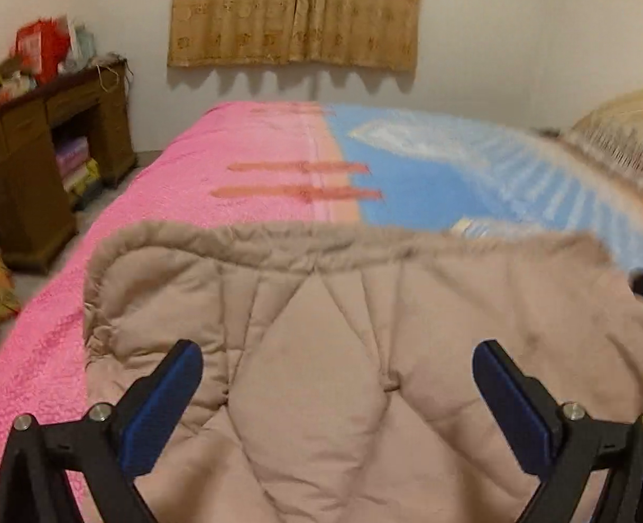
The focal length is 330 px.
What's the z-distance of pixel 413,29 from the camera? approximately 55.8 inches
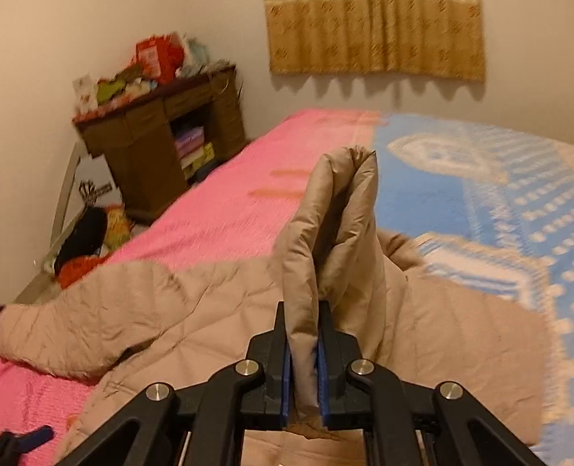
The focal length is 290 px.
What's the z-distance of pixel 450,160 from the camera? approximately 26.1 inches
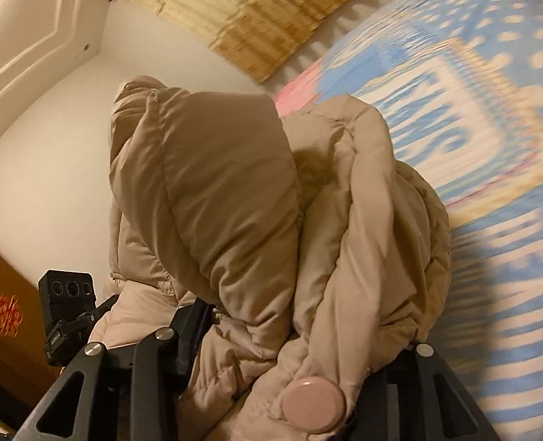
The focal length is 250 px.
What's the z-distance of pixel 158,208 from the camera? approximately 2.7 inches
